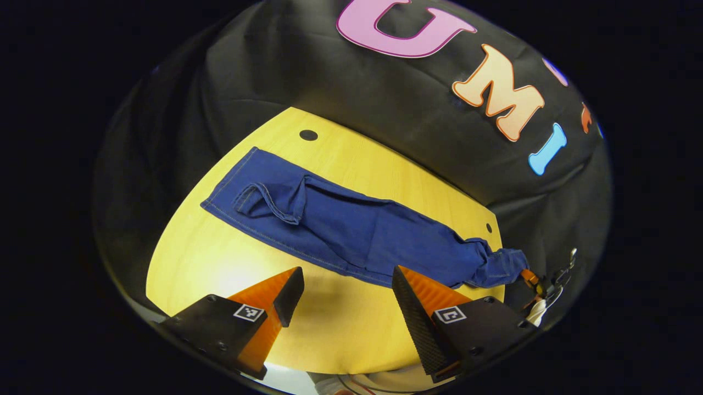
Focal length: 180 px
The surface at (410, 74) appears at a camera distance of 305 millimeters.
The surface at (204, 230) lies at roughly 218 millimeters from the camera.
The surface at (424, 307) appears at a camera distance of 76 millimeters.
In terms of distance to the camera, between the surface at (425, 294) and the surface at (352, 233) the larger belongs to the surface at (352, 233).
